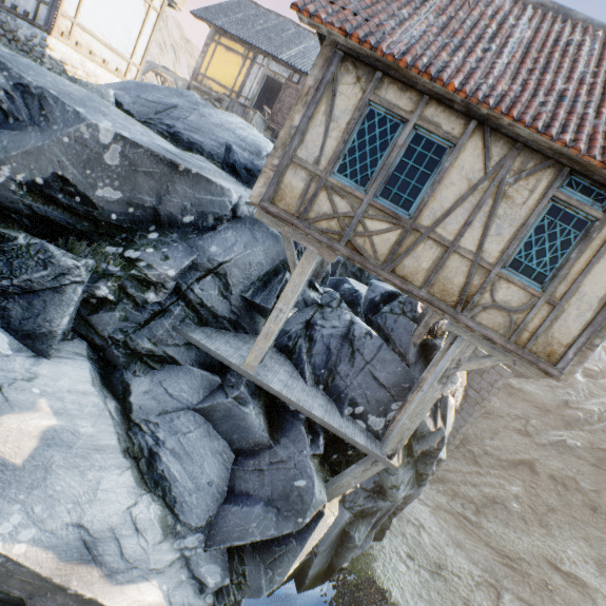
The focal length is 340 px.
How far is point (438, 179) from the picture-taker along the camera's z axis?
5.49 metres

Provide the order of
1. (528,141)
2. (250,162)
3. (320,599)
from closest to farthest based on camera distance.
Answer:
(528,141), (250,162), (320,599)

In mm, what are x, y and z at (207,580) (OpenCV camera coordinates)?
(-1779, 5142, 6470)

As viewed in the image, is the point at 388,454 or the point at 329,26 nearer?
the point at 329,26

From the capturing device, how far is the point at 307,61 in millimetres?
16665

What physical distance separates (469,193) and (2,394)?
25.3 feet

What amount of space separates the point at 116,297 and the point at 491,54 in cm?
799

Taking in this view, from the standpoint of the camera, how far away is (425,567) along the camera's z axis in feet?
45.0

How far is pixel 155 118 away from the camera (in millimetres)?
7799

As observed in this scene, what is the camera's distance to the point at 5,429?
477 cm

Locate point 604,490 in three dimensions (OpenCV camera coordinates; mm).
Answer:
(16868, 10455, 19089)

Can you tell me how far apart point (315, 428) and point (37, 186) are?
674cm

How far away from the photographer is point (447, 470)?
789 inches

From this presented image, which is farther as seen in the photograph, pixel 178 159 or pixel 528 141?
pixel 178 159

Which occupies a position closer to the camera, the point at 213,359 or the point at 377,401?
the point at 377,401

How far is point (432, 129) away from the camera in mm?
5372

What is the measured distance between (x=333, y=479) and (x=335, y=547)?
507cm

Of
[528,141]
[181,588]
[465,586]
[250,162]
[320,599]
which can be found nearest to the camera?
[528,141]

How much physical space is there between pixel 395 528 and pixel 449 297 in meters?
13.7

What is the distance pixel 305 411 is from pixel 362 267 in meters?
3.12

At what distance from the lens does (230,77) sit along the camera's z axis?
1747 centimetres

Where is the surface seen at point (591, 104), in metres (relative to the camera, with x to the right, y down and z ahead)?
(4.60, -3.16, 5.22)

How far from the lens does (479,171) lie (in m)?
5.38
